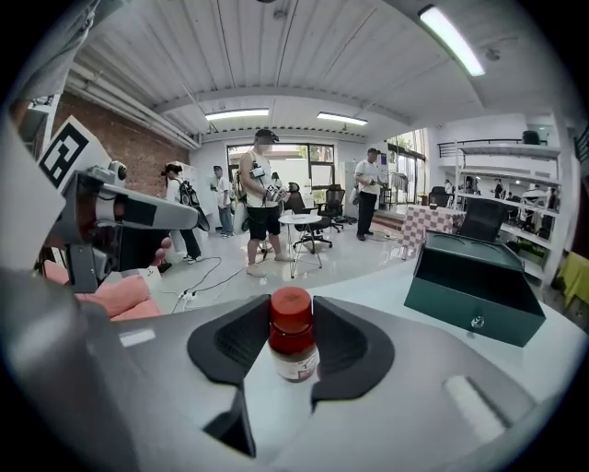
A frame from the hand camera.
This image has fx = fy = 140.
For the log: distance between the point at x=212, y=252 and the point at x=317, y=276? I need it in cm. About 209.2 cm
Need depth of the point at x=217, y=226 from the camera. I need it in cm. About 412.3 cm
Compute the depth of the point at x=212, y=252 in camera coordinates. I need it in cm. About 252.6 cm
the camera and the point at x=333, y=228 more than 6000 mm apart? Nope
